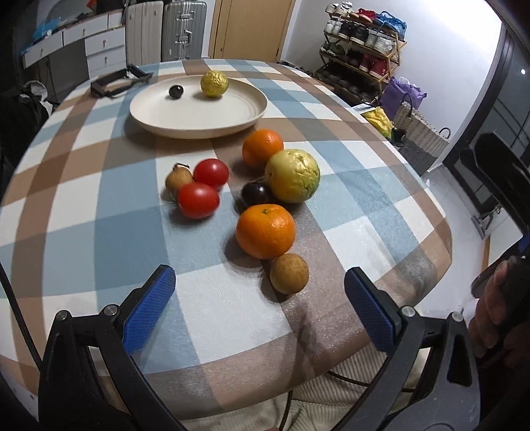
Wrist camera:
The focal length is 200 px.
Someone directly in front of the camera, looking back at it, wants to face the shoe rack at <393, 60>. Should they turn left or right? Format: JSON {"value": "left"}
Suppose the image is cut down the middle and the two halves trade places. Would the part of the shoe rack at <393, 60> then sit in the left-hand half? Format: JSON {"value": "yes"}
